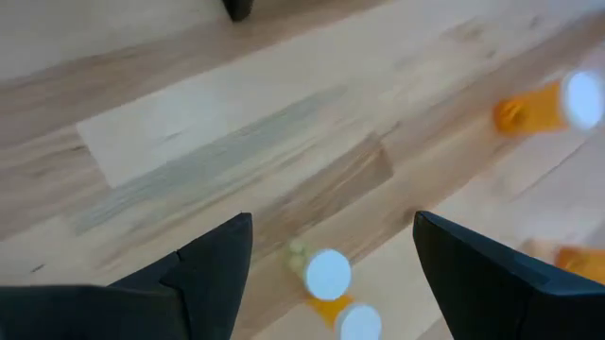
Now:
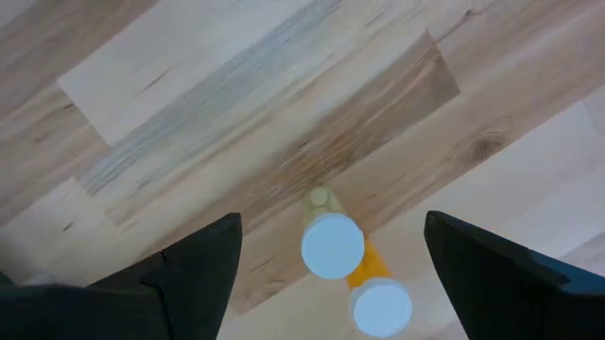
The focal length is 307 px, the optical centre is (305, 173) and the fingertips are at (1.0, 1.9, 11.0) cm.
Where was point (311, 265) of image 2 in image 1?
[313, 289]
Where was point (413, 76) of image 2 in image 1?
[365, 159]
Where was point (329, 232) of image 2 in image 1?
[327, 262]
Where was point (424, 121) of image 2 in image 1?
[373, 191]
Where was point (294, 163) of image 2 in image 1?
[278, 216]
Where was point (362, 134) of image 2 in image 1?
[331, 197]
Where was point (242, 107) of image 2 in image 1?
[239, 167]
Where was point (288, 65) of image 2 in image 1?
[279, 141]
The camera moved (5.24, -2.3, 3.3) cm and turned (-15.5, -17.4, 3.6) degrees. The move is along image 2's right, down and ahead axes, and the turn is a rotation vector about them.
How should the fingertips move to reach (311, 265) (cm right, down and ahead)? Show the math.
In image 1: (313, 289)
Lens distortion: small
With the camera's turn undone = (313, 289) rotated by (15.5, 17.4, -3.6) degrees = (412, 201)
Shift in x = 412 - 311 = 101 px
Pixels from centre = 412 - 305 = 107 px
Depth = (focal length · move right - pixels from centre · move ahead) / shift = (307 · 5.24 - 107 · 3.3) / 101 = (1608.68 - 353.1) / 101 = 1255.58 / 101 = 12.4 cm
Right of the camera = (x - centre x) · depth / focal length = (311 - 305) · 12.4 / 307 = 0.2 cm
Down from the camera = (y - centre y) · depth / focal length = (265 - 173) · 12.4 / 307 = 3.7 cm
Offset = (right, down, depth) - fingertips = (0.2, 3.7, 12.4) - (1.0, 1.9, 11.0) = (-0.8, 1.8, 1.4) cm
Would closing now pinch that exact spot? no
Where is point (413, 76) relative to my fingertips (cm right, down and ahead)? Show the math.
In image 1: (365, 159)
Lens distortion: small
With the camera's turn undone = (365, 159) rotated by (15.5, 17.4, -3.6) degrees = (475, 57)
Shift in x = 475 - 413 = 62 px
Pixels from centre = 475 - 305 = 170 px
Depth = (focal length · move right - pixels from centre · move ahead) / shift = (307 · 5.24 - 170 · 3.3) / 62 = (1608.68 - 561) / 62 = 1047.68 / 62 = 16.9 cm
Right of the camera = (x - centre x) · depth / focal length = (413 - 305) · 16.9 / 307 = 5.9 cm
Down from the camera = (y - centre y) · depth / focal length = (76 - 173) · 16.9 / 307 = -5.3 cm
Offset = (right, down, depth) - fingertips = (5.9, -5.3, 16.9) - (1.0, 1.9, 11.0) = (4.9, -7.2, 5.9) cm
Would closing now pinch that exact spot? no
